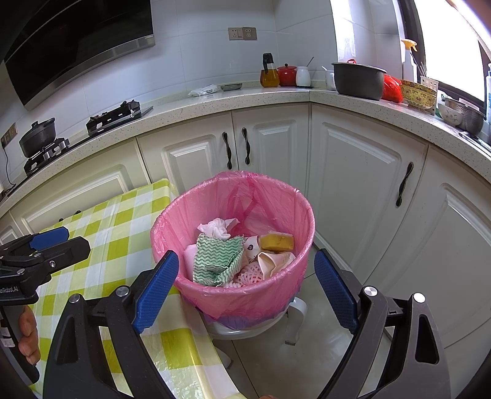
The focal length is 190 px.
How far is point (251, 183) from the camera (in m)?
0.344
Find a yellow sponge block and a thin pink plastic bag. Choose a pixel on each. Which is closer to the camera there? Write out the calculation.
Yellow sponge block: pixel (276, 241), depth ≈ 32.2 cm
Thin pink plastic bag: pixel (245, 211), depth ≈ 39.1 cm
Compare the depths: 32.2 < 39.1
Closer to the camera: yellow sponge block
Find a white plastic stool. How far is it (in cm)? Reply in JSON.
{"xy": [294, 319], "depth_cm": 42.6}
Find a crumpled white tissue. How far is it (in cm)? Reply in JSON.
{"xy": [216, 228], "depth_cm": 35.0}
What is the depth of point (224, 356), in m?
0.498
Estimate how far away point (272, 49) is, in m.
0.888
